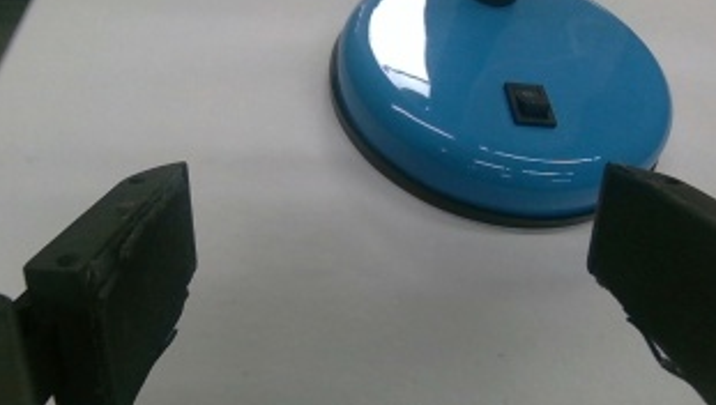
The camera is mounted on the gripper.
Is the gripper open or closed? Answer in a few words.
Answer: It is open.
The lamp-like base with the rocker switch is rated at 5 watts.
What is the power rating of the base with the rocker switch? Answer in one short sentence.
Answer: It is rated at 5 watts.
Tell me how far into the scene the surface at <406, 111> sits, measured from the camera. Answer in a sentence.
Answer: The photo places the surface at <406, 111> at a depth of 0.178 m.
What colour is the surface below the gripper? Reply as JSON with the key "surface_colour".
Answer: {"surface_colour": "white"}
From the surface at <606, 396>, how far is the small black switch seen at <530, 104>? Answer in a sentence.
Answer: Measured point to point, the surface at <606, 396> and the small black switch seen at <530, 104> are 0.099 m apart.
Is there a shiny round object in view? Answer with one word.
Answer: Yes
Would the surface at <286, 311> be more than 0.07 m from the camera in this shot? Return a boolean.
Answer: True
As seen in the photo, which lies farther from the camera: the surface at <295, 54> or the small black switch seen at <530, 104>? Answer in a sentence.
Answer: Ranking the surface at <295, 54> and the small black switch seen at <530, 104> by depth, the farther comes out as the surface at <295, 54>.
